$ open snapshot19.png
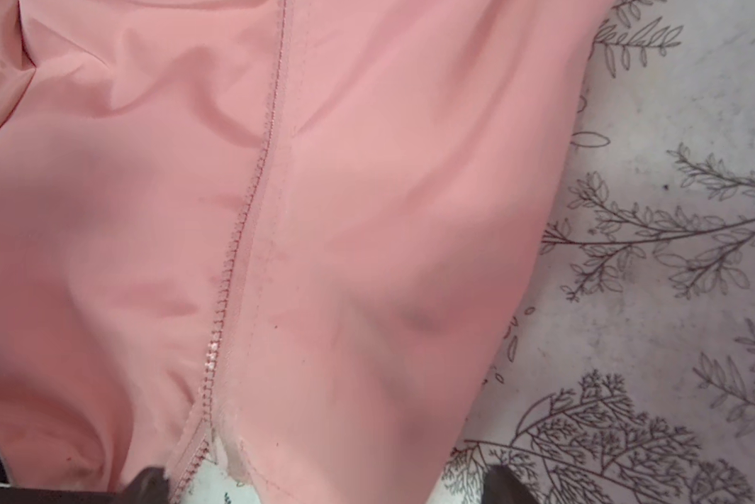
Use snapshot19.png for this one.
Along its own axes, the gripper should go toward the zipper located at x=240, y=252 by three centimetres left and zero centimetres up.
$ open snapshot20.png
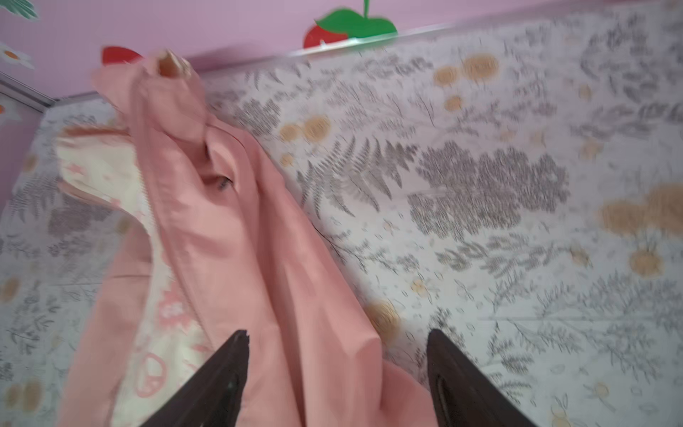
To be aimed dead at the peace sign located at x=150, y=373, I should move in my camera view down.
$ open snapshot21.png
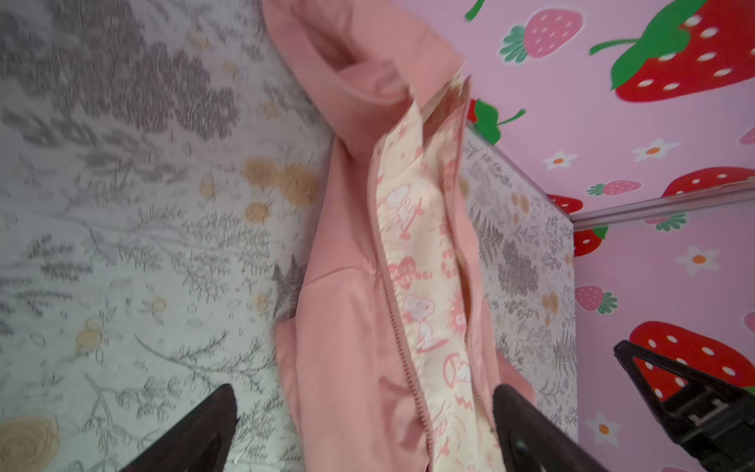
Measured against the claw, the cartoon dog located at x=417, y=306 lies right.
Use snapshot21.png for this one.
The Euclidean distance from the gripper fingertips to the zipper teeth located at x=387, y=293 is eighteen centimetres.
